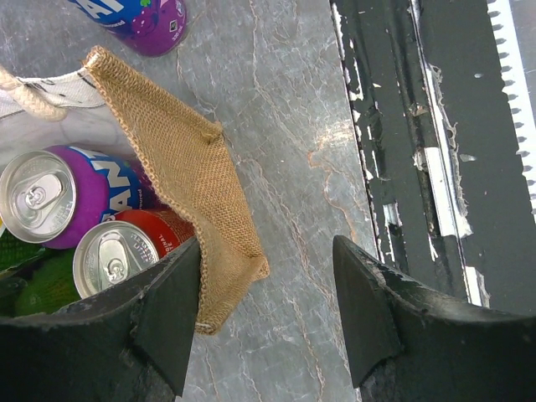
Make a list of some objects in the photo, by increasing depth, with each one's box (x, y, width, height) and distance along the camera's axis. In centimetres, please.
1. red soda can: [73, 209, 121, 89]; 17.5 cm
2. purple soda can: [0, 146, 162, 103]; 18.5 cm
3. burlap tote bag: [0, 47, 270, 287]; 21.5 cm
4. purple soda can: [69, 0, 118, 56]; 25.9 cm

